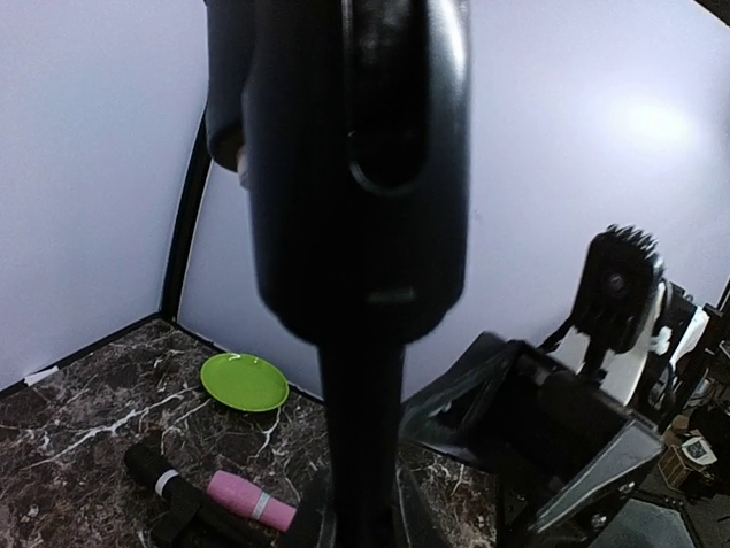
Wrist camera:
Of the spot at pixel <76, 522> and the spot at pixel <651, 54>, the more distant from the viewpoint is the spot at pixel <651, 54>.
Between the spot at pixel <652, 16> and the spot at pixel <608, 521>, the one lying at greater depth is the spot at pixel <652, 16>.
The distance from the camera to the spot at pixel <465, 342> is 657 millimeters.
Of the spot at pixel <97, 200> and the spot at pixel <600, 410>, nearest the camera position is the spot at pixel <600, 410>.
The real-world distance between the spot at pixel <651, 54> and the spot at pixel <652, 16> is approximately 75 millimeters.
